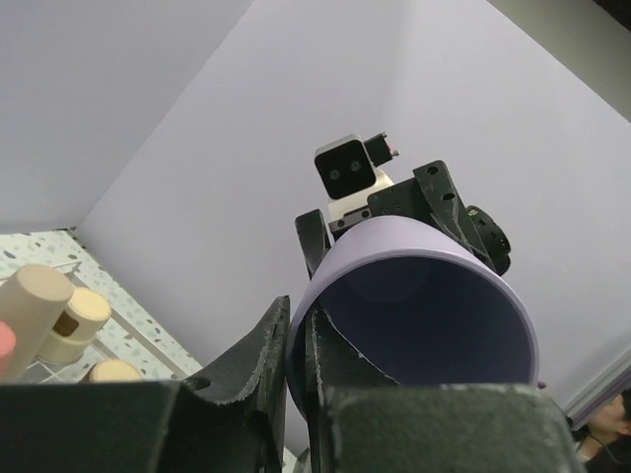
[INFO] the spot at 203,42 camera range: 77.5 centimeters
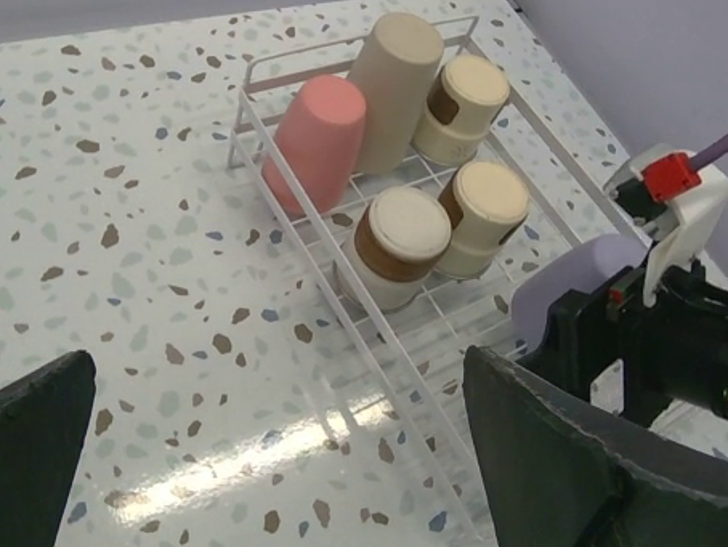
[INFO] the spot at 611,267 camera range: 47.5 centimeters
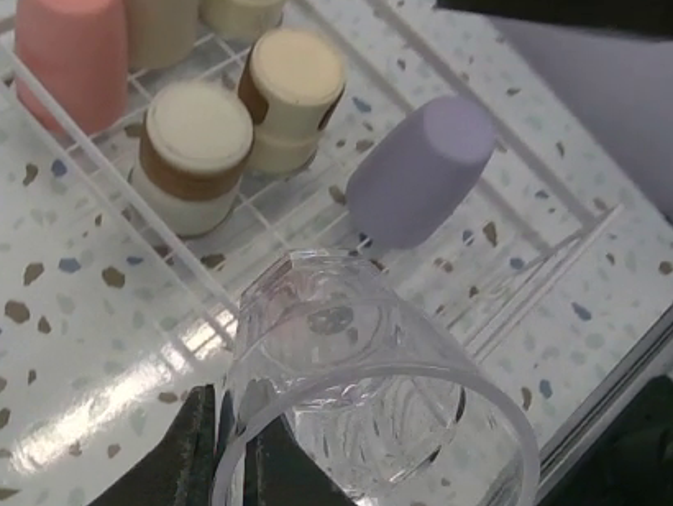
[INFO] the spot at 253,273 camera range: 49.8 centimeters
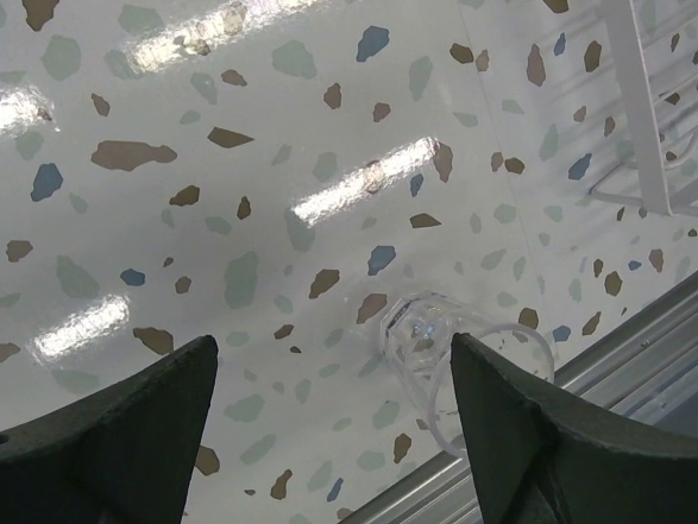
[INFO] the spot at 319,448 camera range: 25.8 centimeters
